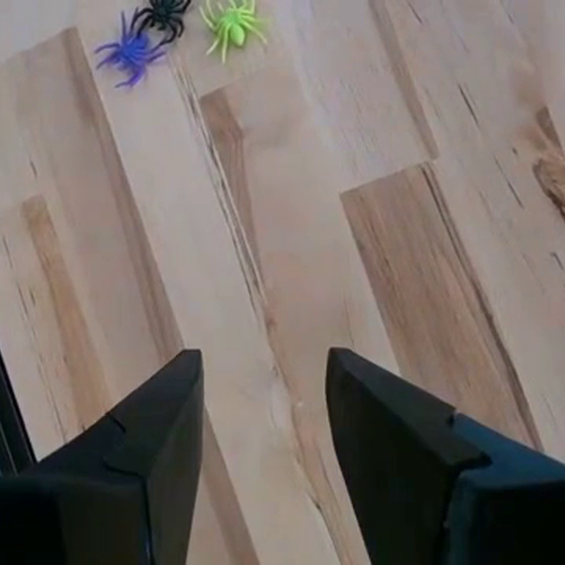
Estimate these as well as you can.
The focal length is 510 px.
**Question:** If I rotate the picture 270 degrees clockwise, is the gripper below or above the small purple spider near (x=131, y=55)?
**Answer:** Above

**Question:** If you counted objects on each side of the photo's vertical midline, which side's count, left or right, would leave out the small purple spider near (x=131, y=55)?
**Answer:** Right

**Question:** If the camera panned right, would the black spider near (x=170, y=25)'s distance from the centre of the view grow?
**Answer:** Yes

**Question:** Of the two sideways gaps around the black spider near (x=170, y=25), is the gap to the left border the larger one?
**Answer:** No

